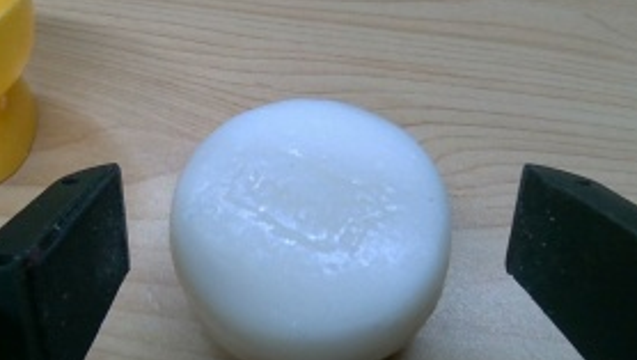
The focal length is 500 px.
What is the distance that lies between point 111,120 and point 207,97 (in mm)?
34

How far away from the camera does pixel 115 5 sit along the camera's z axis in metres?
0.198

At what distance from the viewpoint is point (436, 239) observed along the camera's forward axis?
0.107 metres

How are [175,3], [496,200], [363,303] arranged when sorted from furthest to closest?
[175,3] > [496,200] > [363,303]

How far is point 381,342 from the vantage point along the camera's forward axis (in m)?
0.101

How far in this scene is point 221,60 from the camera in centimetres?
18.2

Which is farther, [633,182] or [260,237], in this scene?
[633,182]

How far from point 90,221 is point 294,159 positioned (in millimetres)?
49

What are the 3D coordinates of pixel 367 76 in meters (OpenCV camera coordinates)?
(0.017, -0.037, 0.180)

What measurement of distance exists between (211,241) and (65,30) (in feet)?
0.450

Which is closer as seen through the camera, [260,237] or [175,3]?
[260,237]

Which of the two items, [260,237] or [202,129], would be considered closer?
[260,237]

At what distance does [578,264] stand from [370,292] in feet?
0.121

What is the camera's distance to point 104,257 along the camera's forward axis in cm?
8.5

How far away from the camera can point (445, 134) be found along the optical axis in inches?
6.57

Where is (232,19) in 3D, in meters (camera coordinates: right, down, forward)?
(-0.034, -0.064, 0.195)

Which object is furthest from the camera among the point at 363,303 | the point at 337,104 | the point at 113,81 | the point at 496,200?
the point at 113,81

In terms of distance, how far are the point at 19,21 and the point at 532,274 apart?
0.434ft

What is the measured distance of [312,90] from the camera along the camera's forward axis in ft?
0.576

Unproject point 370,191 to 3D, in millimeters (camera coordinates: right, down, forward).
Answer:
(11, 2, 111)

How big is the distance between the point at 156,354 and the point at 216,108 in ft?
0.272

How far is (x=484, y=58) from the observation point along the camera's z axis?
0.186 m

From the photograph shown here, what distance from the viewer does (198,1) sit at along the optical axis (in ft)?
0.658
